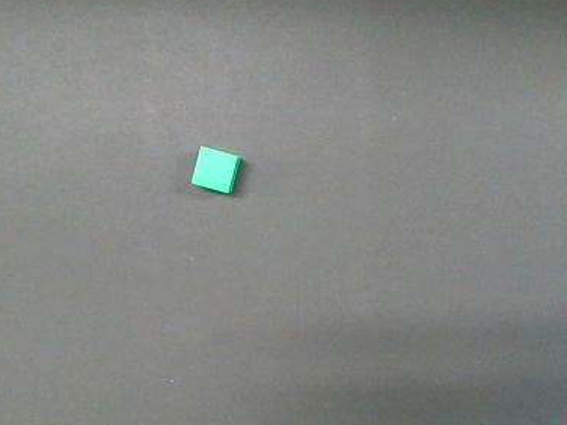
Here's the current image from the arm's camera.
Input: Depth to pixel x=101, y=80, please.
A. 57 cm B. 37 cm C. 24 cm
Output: A. 57 cm
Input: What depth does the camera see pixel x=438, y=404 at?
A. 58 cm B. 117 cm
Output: A. 58 cm
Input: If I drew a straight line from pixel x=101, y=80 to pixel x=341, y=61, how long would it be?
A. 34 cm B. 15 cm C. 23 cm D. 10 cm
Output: C. 23 cm
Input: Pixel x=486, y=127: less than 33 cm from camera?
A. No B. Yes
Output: A. No
